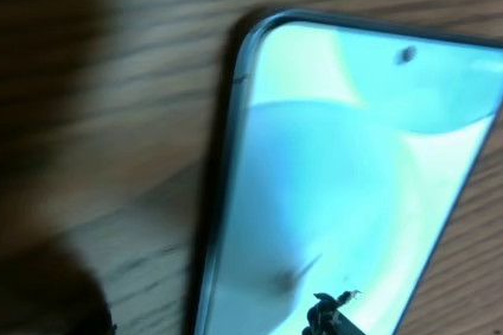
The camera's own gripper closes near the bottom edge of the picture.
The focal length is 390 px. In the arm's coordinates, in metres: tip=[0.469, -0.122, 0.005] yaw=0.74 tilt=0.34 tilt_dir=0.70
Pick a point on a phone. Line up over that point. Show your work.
Phone: at (367, 98)
Where the gripper would land: (184, 302)
Gap right in the picture ≈ 0.039 m
Gap up in the picture ≈ 0.053 m
Picture right, in the arm's axes = (cos(yaw), sin(yaw)) = (cos(0.74), sin(0.74)) = (0.738, 0.674)
Picture up, in the arm's axes = (-sin(yaw), cos(yaw)) = (-0.674, 0.738)
Move = gap right × picture right + gap up × picture up = 0.039 × (0.738, 0.674) + 0.053 × (-0.674, 0.738) = (-0.007, 0.065) m
Goal = tip + move = (0.469, -0.122) + (-0.007, 0.065) = (0.462, -0.057) m
Distance to move = √((-0.007)² + 0.065²) = 0.065 m
Lined up already (within 0.02 m)? 0.065 ≥ 0.02, so no
